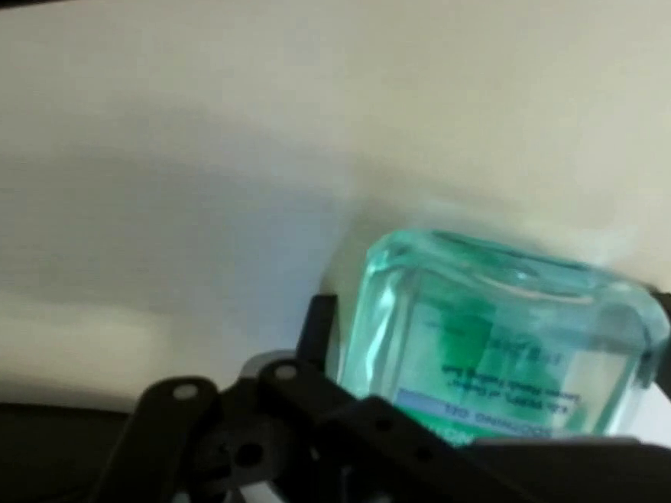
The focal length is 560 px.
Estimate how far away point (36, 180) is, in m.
0.15
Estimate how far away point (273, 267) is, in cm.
16.1
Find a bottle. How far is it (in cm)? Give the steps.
Location: (508, 339)
Edges: (355, 314), (649, 385)
Size in pixels = √((649 - 355)² + (385 - 314)²) = 302 px
Real size ≈ 8.0 cm
Distance = focal length · real size / size in pixels = 560 · 8.0 / 302 = 14.8 cm
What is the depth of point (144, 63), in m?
0.14
